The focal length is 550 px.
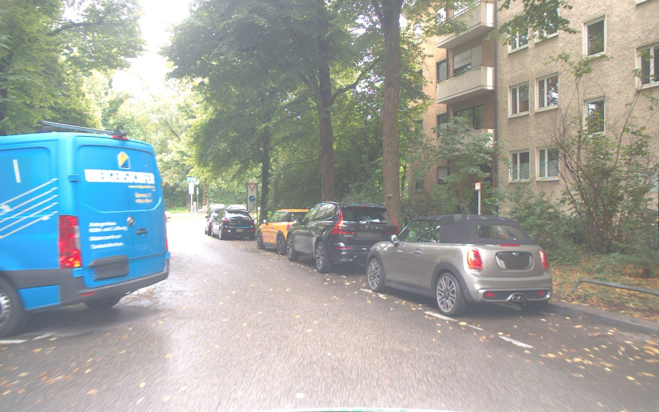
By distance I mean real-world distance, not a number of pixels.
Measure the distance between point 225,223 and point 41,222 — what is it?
20.6 m

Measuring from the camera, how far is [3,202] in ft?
21.1

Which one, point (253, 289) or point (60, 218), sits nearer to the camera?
point (60, 218)

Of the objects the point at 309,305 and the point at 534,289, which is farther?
the point at 309,305

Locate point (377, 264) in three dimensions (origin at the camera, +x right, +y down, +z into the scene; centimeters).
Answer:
(80, 110, 1034)

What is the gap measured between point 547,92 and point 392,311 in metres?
17.4

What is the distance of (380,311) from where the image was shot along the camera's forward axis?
8.29 metres

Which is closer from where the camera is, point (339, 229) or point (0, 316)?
point (0, 316)

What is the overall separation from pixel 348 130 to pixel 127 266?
21.5 m

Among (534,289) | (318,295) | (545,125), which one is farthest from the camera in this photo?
(545,125)

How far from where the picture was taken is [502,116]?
83.9ft

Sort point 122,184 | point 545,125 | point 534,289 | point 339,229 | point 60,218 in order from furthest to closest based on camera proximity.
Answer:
point 545,125
point 339,229
point 534,289
point 122,184
point 60,218

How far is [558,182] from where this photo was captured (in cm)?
2233

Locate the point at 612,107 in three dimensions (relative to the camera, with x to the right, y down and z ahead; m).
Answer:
(9.87, -3.22, 19.72)

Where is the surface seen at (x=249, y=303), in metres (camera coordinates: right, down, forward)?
(-1.34, 1.50, 8.67)

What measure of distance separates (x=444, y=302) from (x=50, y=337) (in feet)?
17.2

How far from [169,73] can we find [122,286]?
1688cm

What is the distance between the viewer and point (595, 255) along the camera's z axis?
41.8 ft

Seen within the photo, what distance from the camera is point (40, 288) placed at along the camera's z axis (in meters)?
6.24

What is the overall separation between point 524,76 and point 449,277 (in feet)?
60.2

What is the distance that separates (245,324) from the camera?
715 centimetres

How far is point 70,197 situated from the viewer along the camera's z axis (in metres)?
6.19

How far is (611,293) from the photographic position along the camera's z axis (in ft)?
27.9
